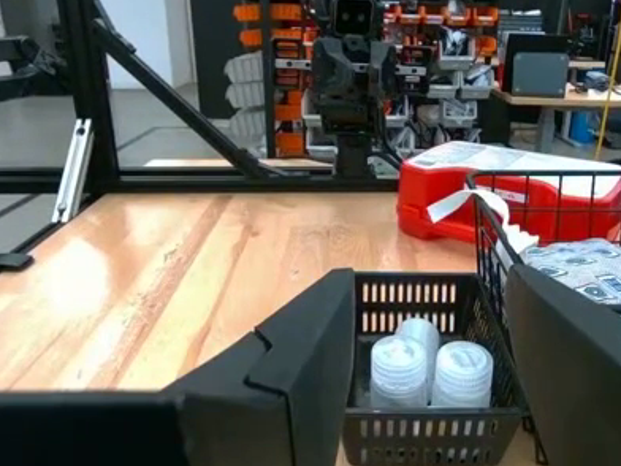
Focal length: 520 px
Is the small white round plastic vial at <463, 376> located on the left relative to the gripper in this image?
no
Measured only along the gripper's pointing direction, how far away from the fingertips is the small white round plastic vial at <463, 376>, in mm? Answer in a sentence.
Measured along the approach axis, the fingertips are short of the small white round plastic vial at <463, 376> by 138 millimetres.
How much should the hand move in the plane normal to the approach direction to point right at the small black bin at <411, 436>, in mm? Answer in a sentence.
The sideways and vertical offset from the gripper's axis to the small black bin at <411, 436> is 7 millimetres right and 168 millimetres down.
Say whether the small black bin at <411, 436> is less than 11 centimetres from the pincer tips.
no
